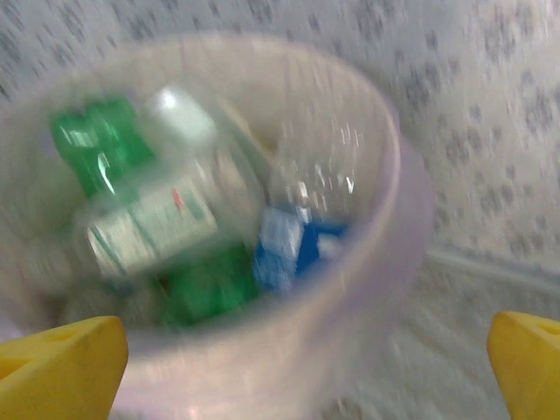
Prompt: Say the depth of the bin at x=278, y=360.
Response: 14.2 cm

Prompt: Give the two-axis move, ignoring depth, that centers the gripper on the bin.
Response: left 1.1 cm / down 4.7 cm

